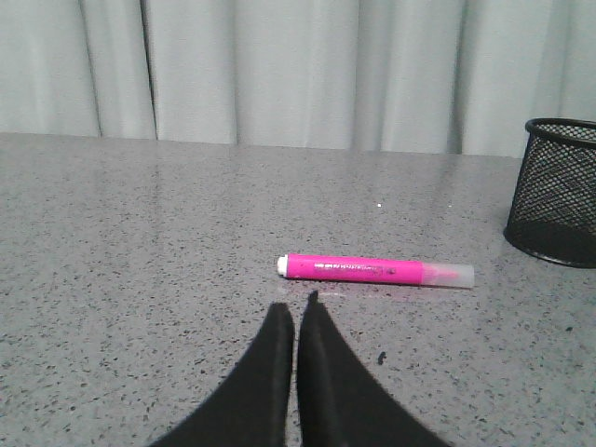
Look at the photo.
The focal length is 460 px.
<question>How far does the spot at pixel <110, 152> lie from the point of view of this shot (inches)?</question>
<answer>21.8 in.</answer>
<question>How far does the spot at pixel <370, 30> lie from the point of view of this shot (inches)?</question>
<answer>23.4 in.</answer>
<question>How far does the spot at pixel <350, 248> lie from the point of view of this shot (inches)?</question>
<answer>14.2 in.</answer>
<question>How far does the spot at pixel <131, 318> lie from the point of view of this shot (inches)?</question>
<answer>10.4 in.</answer>
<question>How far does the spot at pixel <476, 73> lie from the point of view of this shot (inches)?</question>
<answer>23.9 in.</answer>
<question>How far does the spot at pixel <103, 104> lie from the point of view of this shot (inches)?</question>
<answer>23.7 in.</answer>
